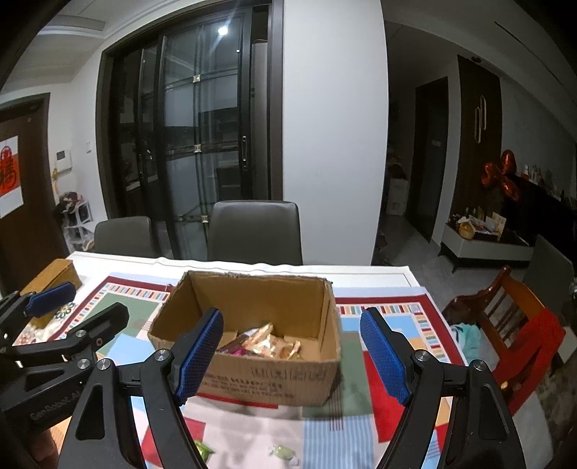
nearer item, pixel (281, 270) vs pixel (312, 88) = Pixel (281, 270).
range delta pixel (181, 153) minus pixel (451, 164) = -53cm.
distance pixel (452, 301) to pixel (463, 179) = 197cm.
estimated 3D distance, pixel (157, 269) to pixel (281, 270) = 40cm.
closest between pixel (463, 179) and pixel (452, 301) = Pixel (452, 301).
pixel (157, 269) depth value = 62cm.
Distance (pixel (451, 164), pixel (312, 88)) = 183cm.
